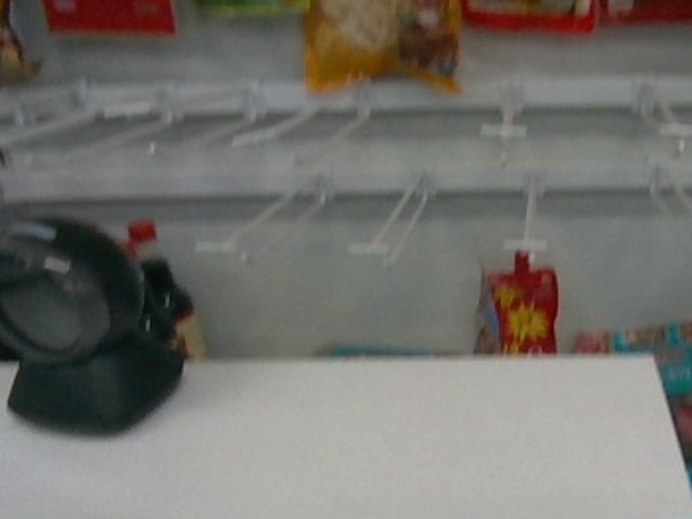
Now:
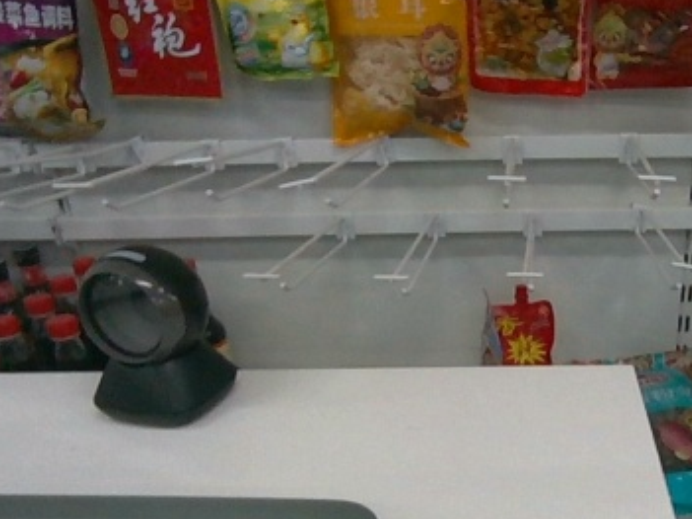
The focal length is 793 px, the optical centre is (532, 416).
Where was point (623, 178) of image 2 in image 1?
[638, 129]
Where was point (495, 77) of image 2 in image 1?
[491, 12]
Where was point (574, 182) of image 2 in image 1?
[581, 133]
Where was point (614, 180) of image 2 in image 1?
[626, 131]
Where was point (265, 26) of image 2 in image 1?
out of view
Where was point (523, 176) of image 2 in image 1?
[523, 127]
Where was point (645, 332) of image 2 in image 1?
[658, 300]
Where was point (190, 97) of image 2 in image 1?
[138, 34]
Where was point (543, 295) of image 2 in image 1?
[546, 262]
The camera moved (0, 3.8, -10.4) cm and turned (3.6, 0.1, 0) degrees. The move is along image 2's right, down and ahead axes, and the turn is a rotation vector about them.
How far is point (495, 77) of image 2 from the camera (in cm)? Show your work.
Same point in image 1: (491, 12)
Lens distortion: small
Without the rotation = (491, 12) rotated by (-3.6, -0.1, 0) degrees = (491, 73)
Disparity in x = 491 − 495 = -4 px, too small to triangulate
Depth by eye ≈ 94.8 cm
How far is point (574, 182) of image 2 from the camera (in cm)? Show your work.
Same point in image 1: (581, 133)
Lens distortion: small
Without the rotation = (581, 133) rotated by (-3.6, -0.1, 0) degrees = (579, 188)
Disparity in y = 188 − 182 = 6 px, too small to triangulate
Depth by eye ≈ 104.1 cm
